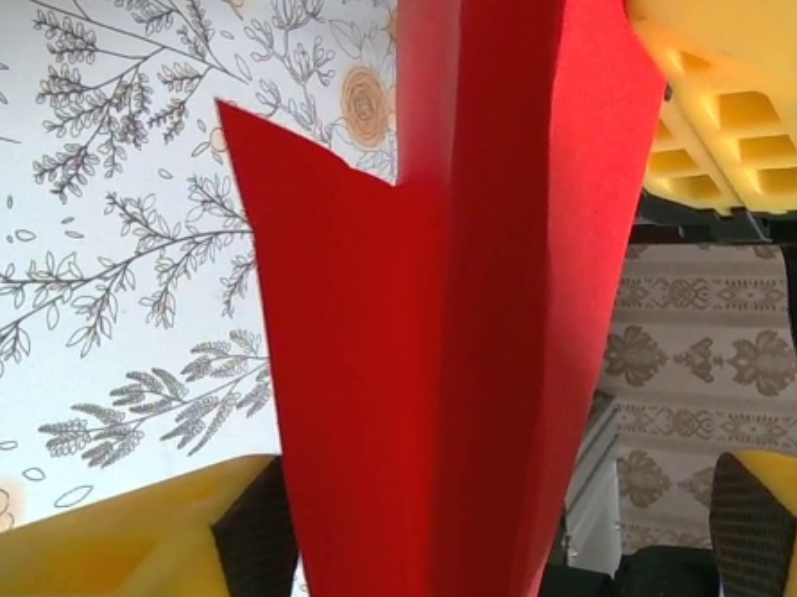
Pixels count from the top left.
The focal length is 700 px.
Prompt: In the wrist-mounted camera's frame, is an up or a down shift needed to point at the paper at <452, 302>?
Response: Up

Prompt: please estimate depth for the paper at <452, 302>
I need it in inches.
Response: Roughly 3.2 inches

